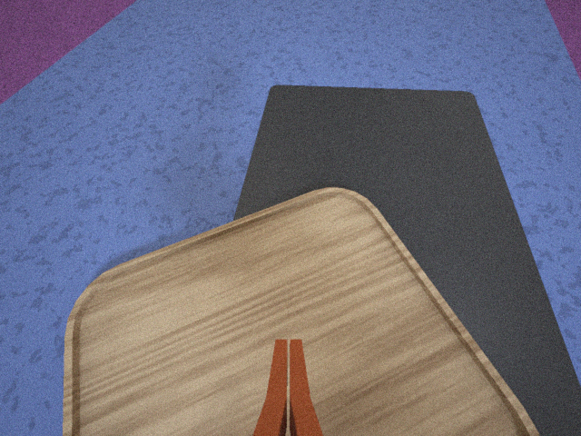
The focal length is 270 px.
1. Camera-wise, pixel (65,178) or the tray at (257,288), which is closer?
the tray at (257,288)
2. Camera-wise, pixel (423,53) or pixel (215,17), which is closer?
pixel (423,53)
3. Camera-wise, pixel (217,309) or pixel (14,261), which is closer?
pixel (217,309)
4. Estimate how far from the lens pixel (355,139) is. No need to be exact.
30 cm
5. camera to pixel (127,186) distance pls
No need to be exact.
28 cm
